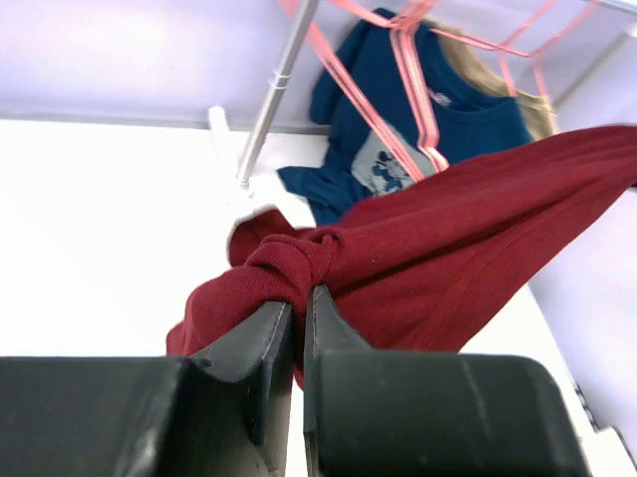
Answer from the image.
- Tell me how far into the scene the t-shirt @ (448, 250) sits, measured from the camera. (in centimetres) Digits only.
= 17.7
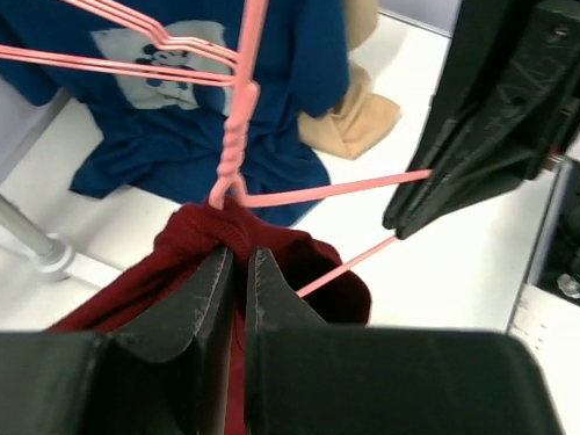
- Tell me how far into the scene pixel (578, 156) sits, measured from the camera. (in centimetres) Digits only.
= 66.3
